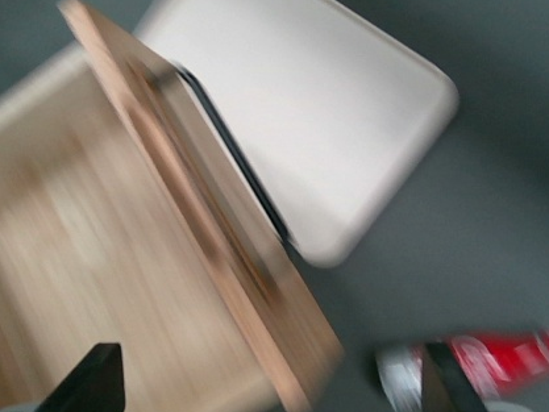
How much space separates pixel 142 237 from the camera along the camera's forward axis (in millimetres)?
369

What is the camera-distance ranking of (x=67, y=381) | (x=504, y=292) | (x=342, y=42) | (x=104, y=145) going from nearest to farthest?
(x=67, y=381) → (x=104, y=145) → (x=504, y=292) → (x=342, y=42)

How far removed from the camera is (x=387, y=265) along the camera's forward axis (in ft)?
1.913

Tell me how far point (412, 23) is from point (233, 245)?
0.433 m

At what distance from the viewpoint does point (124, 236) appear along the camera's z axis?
372 millimetres

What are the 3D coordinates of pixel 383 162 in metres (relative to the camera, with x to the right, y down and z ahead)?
(0.128, -0.051, 0.586)

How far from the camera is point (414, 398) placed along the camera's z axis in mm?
543

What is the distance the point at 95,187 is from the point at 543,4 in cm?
50.8

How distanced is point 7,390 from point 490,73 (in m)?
0.552

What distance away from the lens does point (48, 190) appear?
0.391 metres

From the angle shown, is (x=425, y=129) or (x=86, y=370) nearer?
(x=86, y=370)

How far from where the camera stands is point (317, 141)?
0.607 meters

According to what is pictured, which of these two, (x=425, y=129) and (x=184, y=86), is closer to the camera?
(x=184, y=86)

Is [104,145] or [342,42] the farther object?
[342,42]

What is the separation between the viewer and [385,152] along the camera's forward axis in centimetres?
58.5

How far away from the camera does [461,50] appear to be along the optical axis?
563 millimetres

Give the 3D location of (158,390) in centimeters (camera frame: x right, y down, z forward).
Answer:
(-7.8, 12.5, 35.5)

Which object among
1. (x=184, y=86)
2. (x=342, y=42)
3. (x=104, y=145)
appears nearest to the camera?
(x=184, y=86)

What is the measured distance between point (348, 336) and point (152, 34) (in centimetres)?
45.7

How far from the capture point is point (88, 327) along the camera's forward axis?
0.377 metres

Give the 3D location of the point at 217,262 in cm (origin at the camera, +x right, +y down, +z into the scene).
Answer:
(-2.6, 2.6, 24.3)

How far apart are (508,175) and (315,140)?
0.733 ft

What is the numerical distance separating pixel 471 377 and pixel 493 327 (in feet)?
0.208
